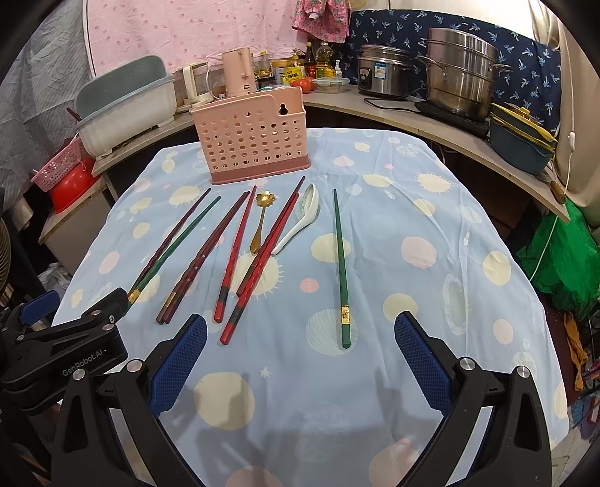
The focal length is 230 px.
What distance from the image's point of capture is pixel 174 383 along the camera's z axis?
0.070 m

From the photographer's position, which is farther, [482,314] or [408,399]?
[482,314]

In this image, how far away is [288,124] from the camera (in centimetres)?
33.7

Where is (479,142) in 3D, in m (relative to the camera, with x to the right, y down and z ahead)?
(0.546, -0.340, 0.501)

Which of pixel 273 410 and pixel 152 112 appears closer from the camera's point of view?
pixel 273 410

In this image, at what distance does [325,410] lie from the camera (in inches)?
5.83

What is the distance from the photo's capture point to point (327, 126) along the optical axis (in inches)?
34.83

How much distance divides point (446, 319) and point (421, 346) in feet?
0.472

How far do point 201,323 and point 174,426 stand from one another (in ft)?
0.433

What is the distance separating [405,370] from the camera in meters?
0.162

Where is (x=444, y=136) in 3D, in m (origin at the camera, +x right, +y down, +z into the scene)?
(0.389, -0.316, 0.490)

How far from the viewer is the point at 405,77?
72.2 centimetres

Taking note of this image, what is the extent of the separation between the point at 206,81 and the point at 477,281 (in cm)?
104.0

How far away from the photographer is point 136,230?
1.055 ft

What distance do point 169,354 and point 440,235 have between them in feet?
0.992

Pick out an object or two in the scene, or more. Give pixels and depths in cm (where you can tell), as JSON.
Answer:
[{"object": "white ceramic spoon", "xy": [303, 222], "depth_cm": 29.3}, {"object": "pink perforated utensil holder", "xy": [255, 139], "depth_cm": 34.3}, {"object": "green bag", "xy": [558, 255]}, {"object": "rice cooker", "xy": [383, 70], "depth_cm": 70.4}, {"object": "gold spoon", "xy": [261, 221], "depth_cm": 30.9}]

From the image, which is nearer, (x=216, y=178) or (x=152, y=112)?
(x=216, y=178)

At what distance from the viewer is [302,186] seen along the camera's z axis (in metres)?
0.359
